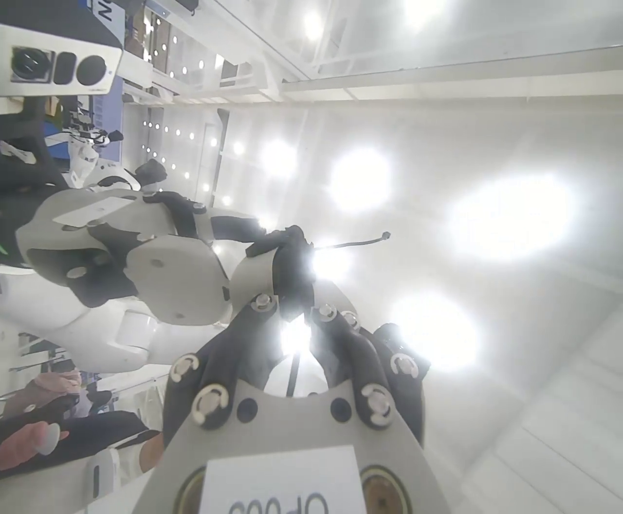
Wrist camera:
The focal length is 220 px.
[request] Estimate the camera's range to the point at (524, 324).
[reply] 139.4in
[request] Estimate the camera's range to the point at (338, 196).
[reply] 176.0in
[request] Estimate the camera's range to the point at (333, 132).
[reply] 173.0in
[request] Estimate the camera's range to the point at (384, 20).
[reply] 140.2in
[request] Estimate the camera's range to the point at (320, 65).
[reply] 166.6in
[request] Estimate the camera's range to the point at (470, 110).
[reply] 133.2in
